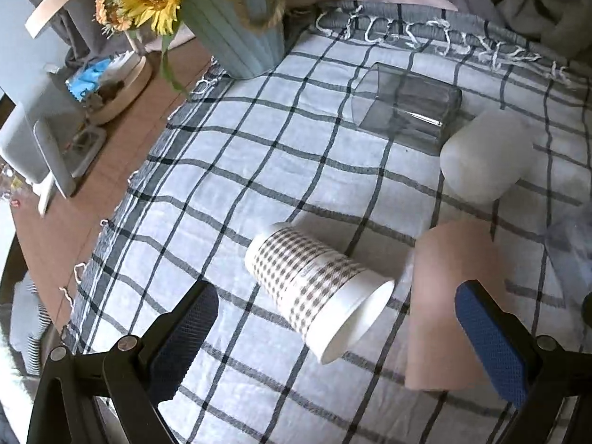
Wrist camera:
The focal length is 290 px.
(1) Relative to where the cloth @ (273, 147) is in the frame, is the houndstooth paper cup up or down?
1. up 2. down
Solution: 2
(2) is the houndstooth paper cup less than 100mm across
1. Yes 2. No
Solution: 1
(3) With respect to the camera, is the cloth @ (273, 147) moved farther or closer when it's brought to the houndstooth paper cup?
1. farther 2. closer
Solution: 2
